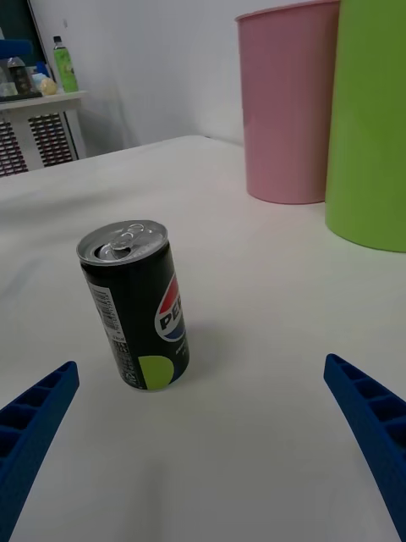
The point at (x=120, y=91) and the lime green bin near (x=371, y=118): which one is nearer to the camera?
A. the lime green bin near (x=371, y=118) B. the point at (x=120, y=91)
A
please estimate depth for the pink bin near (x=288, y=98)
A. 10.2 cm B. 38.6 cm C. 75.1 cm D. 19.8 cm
B
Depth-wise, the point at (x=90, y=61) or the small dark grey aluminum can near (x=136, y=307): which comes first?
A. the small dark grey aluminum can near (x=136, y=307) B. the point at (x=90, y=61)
A
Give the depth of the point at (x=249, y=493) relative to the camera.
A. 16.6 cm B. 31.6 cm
A
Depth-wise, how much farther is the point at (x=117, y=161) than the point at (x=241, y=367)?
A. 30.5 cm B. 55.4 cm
B
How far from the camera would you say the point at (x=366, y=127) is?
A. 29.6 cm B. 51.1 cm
A
